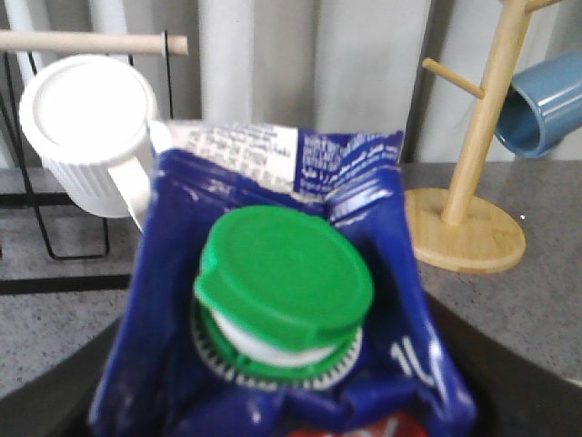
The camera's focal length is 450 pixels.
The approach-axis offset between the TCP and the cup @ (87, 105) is 17.5 centimetres.
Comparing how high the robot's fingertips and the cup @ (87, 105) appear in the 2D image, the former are lower.
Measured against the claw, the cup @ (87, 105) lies left.
